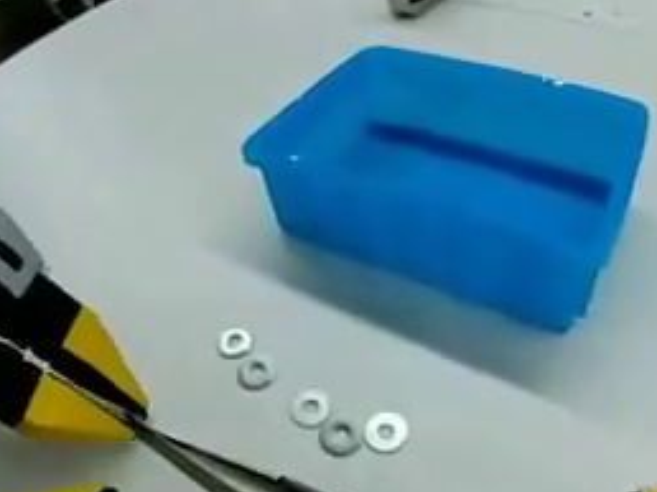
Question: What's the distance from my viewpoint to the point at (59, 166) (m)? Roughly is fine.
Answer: Approximately 0.38 metres.

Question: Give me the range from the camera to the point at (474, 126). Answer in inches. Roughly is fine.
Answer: Approximately 12 inches.

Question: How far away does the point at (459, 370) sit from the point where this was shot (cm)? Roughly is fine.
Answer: Approximately 21 centimetres.

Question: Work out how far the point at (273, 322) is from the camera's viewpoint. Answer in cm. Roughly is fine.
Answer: Approximately 24 centimetres.

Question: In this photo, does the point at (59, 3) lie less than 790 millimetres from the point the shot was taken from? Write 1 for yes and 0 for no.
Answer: 0

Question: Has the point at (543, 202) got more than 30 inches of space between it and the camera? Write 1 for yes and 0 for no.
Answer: 0

